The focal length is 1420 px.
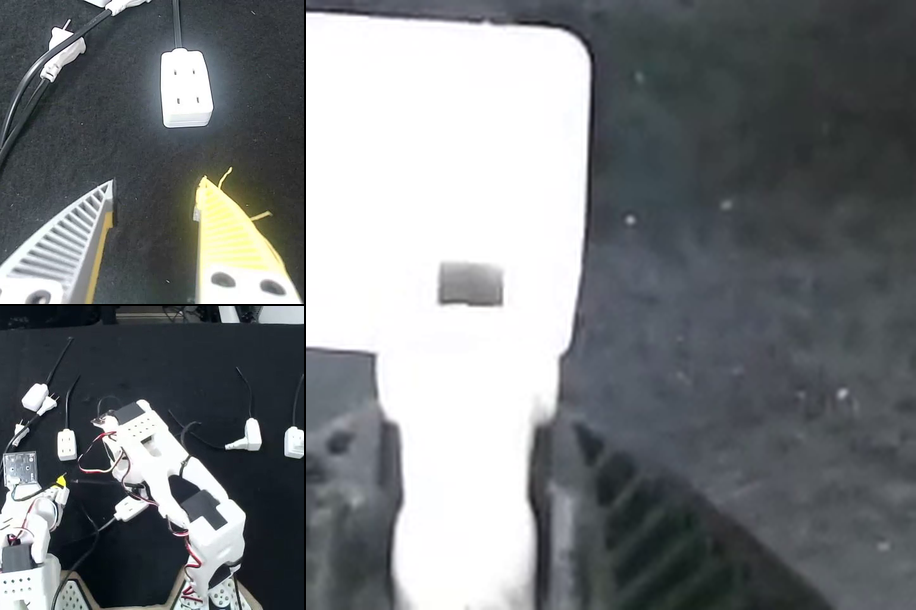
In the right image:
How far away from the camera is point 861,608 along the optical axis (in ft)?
0.662

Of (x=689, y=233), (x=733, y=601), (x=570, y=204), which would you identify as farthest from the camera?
(x=689, y=233)

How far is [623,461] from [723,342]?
0.040 m

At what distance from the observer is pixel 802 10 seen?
13.1cm

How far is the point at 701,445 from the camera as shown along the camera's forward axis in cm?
17.8

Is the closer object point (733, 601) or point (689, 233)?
point (733, 601)

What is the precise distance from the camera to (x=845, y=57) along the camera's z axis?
0.442 feet

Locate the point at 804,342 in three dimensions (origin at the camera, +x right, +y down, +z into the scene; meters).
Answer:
(0.022, 0.004, 0.164)

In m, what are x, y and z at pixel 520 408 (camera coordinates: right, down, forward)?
(-0.008, 0.009, 0.128)

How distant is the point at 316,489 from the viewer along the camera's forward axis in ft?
0.383

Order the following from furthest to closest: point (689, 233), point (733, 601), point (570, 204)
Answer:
point (689, 233)
point (570, 204)
point (733, 601)

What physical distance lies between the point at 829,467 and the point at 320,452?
0.253ft

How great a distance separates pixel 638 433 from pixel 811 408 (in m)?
0.021

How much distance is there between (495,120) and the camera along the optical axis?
4.85 inches

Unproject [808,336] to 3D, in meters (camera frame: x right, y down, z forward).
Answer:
(0.022, 0.004, 0.163)

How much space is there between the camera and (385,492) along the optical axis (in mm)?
122

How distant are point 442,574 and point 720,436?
0.203 feet

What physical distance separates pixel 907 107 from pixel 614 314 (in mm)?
42

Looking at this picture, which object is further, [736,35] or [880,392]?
[880,392]

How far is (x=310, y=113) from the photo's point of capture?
124mm

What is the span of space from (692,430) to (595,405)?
0.013 metres

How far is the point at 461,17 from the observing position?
0.133m
